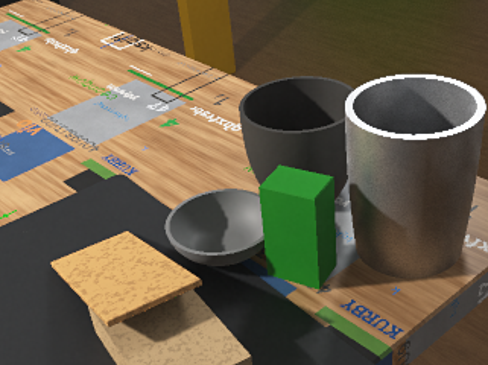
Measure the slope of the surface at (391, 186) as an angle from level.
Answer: 88°.
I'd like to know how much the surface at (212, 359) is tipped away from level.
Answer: 0°.
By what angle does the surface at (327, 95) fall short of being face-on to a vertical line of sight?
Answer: 89°.
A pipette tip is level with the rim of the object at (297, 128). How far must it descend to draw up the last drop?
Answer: 7.6cm.
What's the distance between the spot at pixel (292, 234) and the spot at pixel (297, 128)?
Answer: 15.3cm.
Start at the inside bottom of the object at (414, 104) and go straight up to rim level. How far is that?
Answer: 10.9cm.
